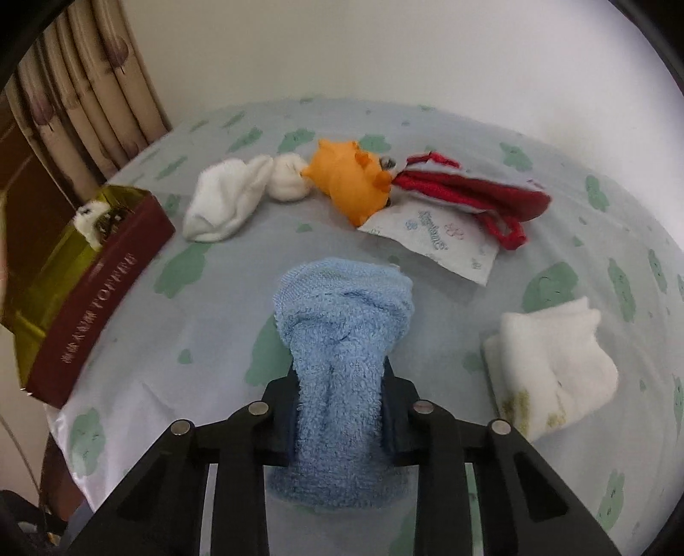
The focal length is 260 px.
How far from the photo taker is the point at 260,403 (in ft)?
0.256

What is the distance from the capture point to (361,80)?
32.6 centimetres

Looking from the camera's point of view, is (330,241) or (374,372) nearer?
(374,372)

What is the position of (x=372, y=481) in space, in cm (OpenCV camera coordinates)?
(1.1, 6.4, 7.2)

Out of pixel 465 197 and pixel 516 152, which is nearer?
pixel 465 197

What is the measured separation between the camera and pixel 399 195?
0.577 feet

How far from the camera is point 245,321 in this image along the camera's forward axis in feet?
0.516

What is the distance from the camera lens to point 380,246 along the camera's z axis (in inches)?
7.01

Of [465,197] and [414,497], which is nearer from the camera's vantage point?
[414,497]

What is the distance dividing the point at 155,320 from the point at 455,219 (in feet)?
0.746

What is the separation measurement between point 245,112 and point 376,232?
17.85 inches

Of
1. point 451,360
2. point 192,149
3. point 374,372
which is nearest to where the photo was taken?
point 374,372

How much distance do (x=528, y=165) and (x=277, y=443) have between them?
345 mm

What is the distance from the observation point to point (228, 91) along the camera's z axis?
0.440 meters

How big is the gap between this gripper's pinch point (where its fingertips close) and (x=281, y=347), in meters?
0.039

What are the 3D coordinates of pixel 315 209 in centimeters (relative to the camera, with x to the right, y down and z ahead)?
(-2.0, -6.5, 20.4)

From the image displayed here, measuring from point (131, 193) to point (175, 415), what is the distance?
237 millimetres

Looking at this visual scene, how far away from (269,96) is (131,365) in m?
0.531

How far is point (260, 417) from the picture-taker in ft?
0.235

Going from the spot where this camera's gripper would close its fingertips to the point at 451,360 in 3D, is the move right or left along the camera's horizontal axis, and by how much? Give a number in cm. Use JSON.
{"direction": "right", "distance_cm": 5.9}

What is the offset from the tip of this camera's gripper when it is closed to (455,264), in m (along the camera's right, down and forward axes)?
(0.064, -0.052, 0.010)

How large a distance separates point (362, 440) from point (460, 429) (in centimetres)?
3.3

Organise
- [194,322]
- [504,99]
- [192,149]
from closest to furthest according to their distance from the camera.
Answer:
[194,322] < [504,99] < [192,149]

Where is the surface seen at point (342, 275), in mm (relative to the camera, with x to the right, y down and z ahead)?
(1, -7, 126)

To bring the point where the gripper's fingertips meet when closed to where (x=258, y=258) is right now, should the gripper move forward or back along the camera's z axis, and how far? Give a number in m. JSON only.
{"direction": "forward", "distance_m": 0.055}

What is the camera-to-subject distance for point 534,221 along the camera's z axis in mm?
178

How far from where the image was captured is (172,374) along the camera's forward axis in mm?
141
